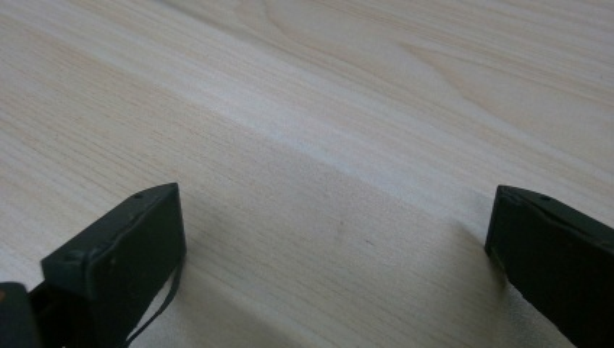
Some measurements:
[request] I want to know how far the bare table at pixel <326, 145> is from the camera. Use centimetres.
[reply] 11.5
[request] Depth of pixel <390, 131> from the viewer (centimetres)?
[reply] 11.8
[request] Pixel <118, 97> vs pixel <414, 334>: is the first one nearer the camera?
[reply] No.
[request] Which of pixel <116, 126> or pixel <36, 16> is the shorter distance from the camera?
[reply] pixel <116, 126>
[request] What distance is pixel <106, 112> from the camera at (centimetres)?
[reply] 12.2
